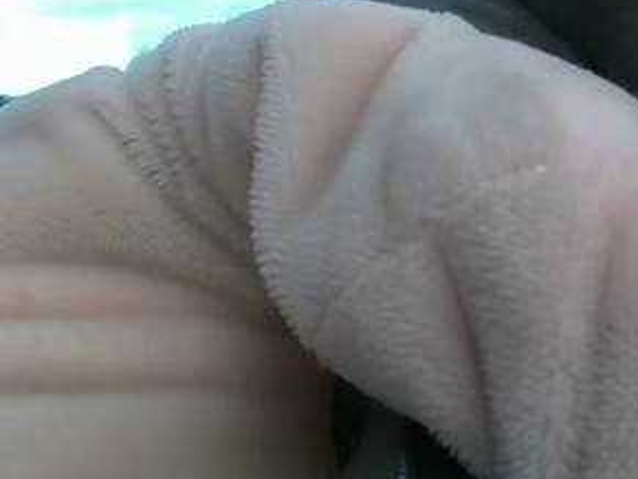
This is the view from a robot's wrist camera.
Operator: Let me know whether pixel 236,368 is farther from the camera than 0.2 m. Write 1 for yes and 0 for no.
Robot: 0
Operator: Guess how far pixel 84,154 is from the lens. (in metres) Leave out the unit.
Robot: 0.109
Operator: What distance separates pixel 183,97 from the camera (metres)? Leave out the unit.
Robot: 0.104
Operator: Does pixel 25,220 appear deeper in the image than pixel 410,427? Write 1 for yes and 0 for no.
Robot: 1
Operator: Depth check: is pixel 401,332 in front of pixel 214,339 from the camera's point of view? Write 1 for yes and 0 for no.
Robot: 1
